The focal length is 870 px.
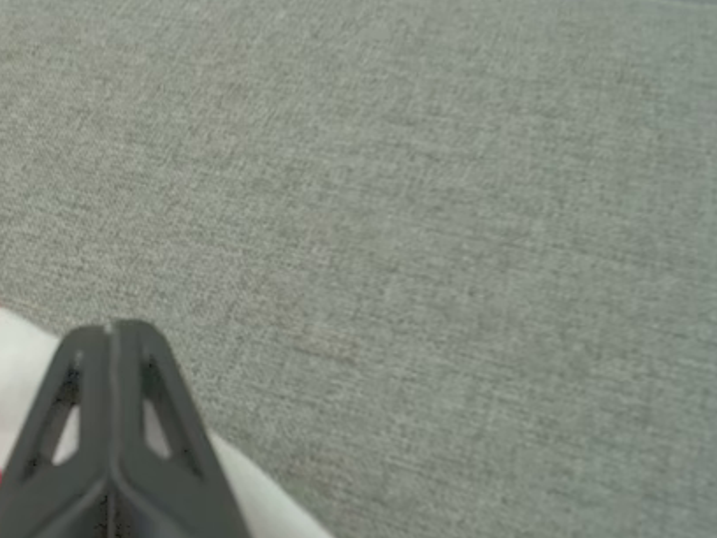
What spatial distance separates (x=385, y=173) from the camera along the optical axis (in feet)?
0.634

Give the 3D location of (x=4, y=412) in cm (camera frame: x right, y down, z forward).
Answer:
(-4.4, 1.9, 10.5)

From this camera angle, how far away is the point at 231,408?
0.158 meters

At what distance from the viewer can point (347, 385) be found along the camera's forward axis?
16.2 centimetres

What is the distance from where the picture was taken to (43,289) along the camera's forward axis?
0.555ft

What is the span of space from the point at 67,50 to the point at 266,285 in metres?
0.091

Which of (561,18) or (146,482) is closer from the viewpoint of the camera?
(146,482)

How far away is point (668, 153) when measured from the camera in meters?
0.199

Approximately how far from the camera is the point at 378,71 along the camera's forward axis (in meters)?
0.214

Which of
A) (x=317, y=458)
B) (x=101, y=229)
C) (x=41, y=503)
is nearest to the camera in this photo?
(x=41, y=503)

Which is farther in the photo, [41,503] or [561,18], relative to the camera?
[561,18]

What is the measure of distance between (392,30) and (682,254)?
85mm

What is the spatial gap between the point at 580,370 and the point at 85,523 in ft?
0.366

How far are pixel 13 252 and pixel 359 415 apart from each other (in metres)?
0.078

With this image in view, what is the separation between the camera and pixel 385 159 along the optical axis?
0.641 ft

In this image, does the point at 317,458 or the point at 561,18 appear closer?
the point at 317,458

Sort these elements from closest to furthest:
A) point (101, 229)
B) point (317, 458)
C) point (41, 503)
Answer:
point (41, 503) → point (317, 458) → point (101, 229)

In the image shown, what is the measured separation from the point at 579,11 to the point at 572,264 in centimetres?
7.9

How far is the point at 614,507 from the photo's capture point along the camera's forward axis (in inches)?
6.07

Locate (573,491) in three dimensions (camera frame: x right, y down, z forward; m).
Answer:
(0.033, 0.036, 0.155)

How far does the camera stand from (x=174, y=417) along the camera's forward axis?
0.289 feet

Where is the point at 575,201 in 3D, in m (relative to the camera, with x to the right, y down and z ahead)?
(0.040, -0.013, 0.190)

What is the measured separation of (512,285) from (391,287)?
0.070 feet
